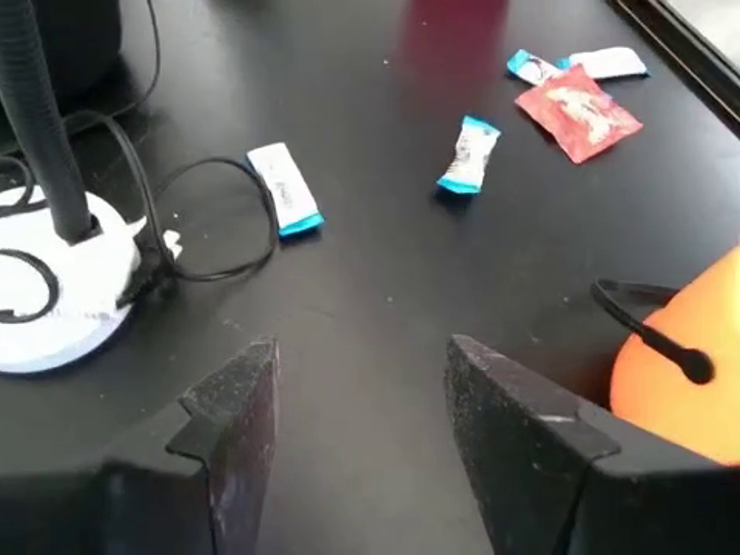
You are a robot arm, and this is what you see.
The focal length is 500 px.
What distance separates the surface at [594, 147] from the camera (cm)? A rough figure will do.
About 45 cm
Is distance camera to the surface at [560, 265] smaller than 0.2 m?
Nope
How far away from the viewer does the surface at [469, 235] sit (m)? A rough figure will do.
About 0.39 m
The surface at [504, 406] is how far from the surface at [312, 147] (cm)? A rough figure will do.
About 35 cm
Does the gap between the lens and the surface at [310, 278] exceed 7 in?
Yep
